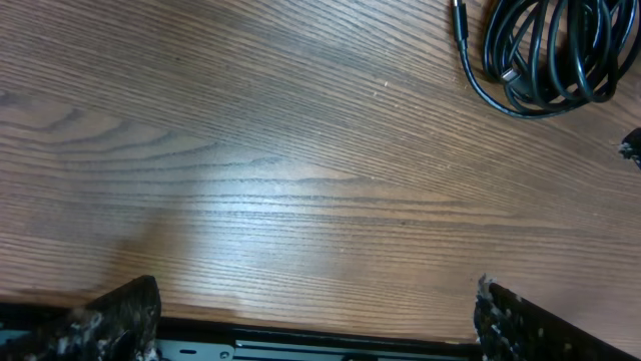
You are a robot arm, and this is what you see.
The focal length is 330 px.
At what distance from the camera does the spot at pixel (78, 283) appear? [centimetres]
The camera sees the spot at pixel (78, 283) at a depth of 29 cm.
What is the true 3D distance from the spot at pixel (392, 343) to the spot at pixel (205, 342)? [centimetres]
The distance separating the spot at pixel (392, 343) and the spot at pixel (205, 342) is roughly 22 cm.
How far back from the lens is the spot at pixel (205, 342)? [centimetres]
Relative to the camera, the spot at pixel (205, 342) sits at a depth of 32 cm.
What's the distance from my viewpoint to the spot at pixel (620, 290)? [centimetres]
The estimated depth of the spot at pixel (620, 290) from the camera is 42 cm.
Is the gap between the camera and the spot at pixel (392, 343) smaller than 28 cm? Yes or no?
no
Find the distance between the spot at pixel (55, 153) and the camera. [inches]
From the viewpoint of this photo, the spot at pixel (55, 153) is 9 in away.
